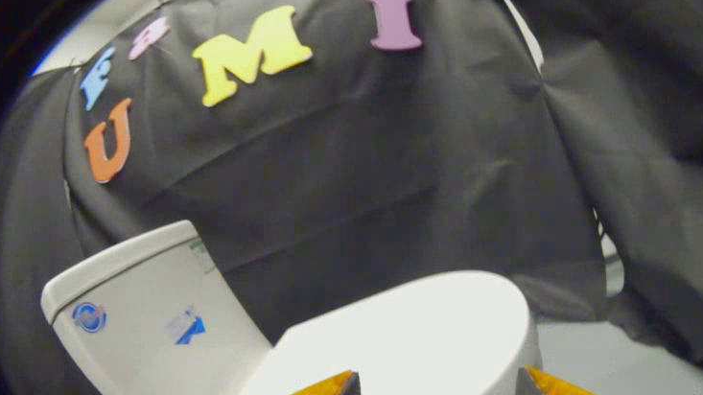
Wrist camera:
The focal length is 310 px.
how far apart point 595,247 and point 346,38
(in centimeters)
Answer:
118.3
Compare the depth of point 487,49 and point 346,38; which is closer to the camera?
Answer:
point 487,49
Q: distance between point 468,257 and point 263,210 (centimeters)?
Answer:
71.4
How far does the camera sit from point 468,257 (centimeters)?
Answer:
94.2
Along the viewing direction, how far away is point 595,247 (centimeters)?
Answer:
78.8
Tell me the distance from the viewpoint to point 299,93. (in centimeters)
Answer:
96.7
